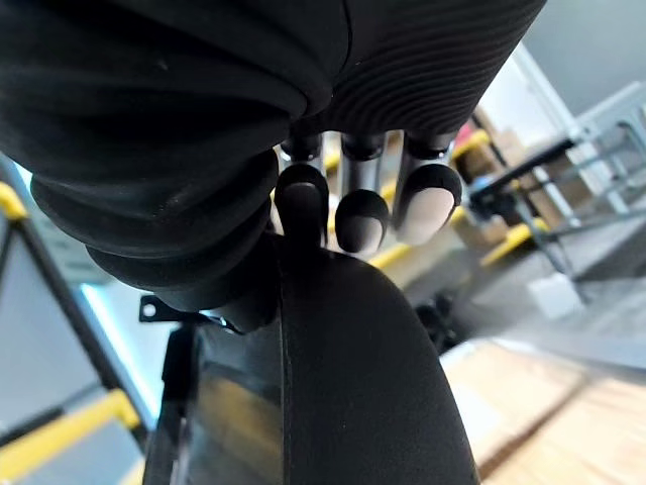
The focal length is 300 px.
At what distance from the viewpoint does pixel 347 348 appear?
0.07 m

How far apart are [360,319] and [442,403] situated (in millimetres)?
27

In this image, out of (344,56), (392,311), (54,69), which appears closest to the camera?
(54,69)

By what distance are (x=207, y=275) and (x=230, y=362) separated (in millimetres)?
70

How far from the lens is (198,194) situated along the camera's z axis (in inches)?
2.30

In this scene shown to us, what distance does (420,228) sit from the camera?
0.412ft

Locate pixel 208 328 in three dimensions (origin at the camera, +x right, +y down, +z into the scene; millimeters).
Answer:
(-53, 37, 153)

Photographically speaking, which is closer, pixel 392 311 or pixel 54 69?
pixel 54 69

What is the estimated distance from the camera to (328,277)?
3.56 inches

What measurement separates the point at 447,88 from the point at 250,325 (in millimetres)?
87

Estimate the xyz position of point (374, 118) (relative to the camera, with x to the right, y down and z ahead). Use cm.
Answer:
(1.7, -3.9, 8.8)

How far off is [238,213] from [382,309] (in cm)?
4.7

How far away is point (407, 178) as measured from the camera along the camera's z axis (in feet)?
0.39

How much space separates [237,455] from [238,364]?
0.126ft

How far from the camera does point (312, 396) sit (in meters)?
0.07

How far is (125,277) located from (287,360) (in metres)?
0.04

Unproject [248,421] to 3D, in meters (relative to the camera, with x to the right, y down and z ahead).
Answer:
(-0.023, 0.058, 0.108)

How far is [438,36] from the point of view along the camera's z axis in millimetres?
60

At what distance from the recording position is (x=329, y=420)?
0.06m

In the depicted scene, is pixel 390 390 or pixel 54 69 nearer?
pixel 54 69

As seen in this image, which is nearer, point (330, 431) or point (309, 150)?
point (330, 431)

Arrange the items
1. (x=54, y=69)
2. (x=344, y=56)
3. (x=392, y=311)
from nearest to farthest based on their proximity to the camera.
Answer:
(x=54, y=69) → (x=344, y=56) → (x=392, y=311)

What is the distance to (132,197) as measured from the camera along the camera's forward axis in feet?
0.17
